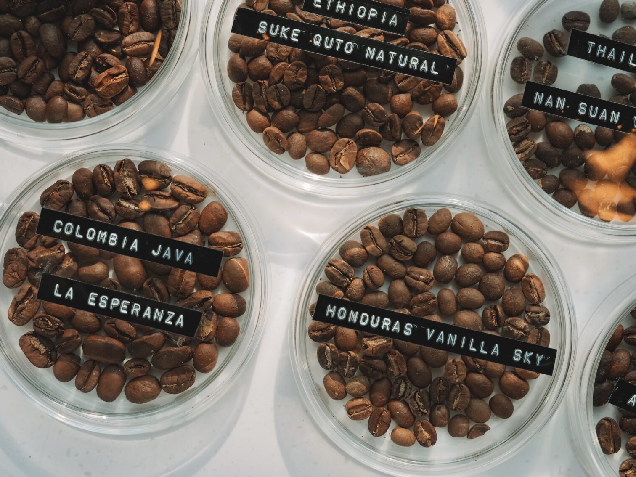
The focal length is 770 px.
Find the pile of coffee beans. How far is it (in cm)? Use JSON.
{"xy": [116, 337], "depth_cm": 24.5}
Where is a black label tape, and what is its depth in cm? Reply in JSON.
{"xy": [434, 334], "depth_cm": 24.1}
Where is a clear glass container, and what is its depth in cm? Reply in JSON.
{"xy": [579, 72], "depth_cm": 25.8}
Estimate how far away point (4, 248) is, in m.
0.25
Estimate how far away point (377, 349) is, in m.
0.24
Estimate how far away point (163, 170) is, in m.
0.24
